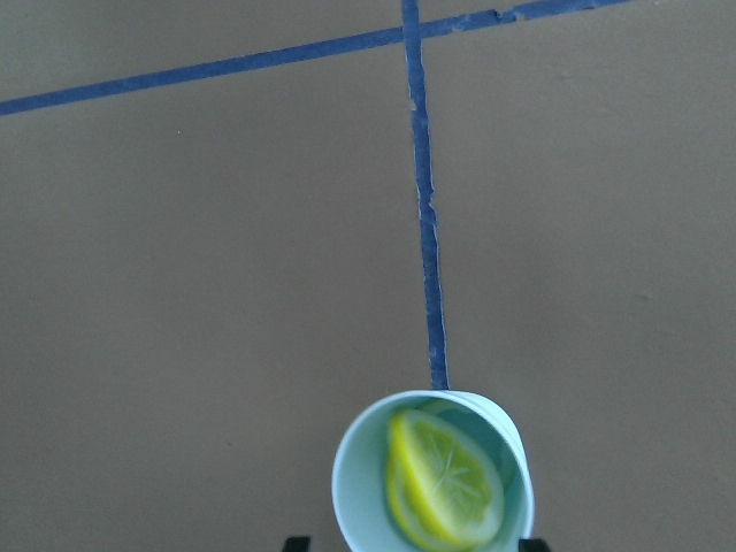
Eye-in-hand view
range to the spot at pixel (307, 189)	31.4 cm
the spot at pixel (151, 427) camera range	32.1 cm
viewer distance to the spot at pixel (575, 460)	27.1 cm
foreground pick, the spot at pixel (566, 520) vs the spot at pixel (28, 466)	the spot at pixel (566, 520)
